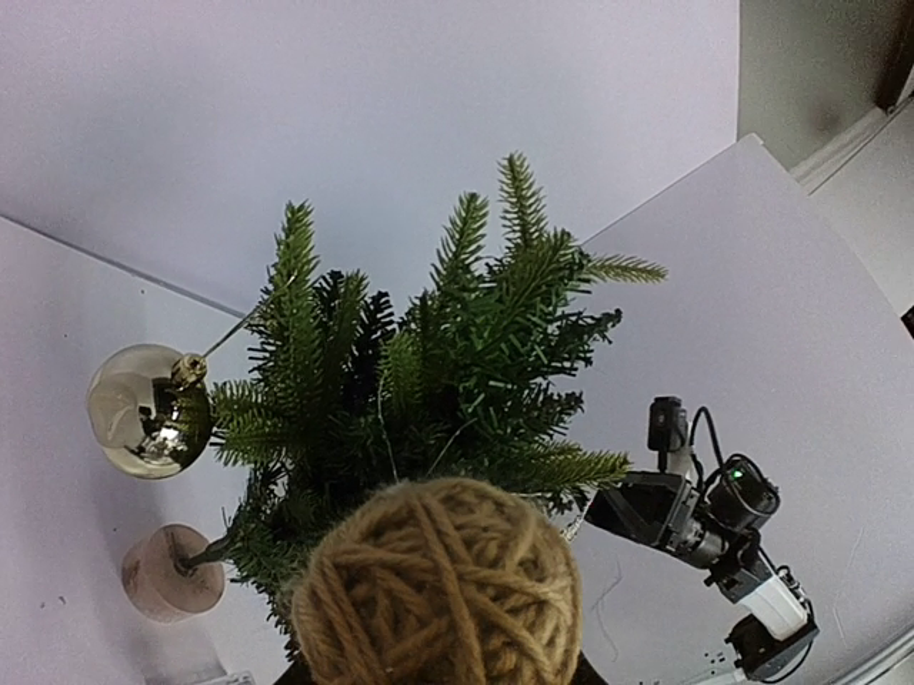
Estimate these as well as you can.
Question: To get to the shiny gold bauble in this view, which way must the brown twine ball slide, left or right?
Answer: left

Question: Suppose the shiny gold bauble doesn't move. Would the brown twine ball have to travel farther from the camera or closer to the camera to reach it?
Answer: farther

